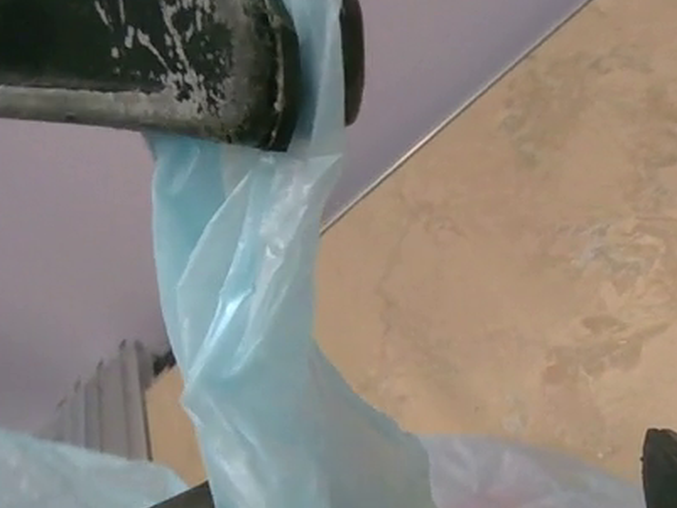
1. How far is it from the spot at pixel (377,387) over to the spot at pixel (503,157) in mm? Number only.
196
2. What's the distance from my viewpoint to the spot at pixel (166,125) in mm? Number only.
80
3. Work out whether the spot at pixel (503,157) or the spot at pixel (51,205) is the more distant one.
spot at pixel (51,205)
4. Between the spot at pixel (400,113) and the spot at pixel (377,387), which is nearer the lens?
spot at pixel (377,387)
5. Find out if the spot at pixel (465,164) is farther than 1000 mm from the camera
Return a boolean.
false
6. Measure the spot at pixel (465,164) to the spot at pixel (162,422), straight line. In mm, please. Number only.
322
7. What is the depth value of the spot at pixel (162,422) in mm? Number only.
628
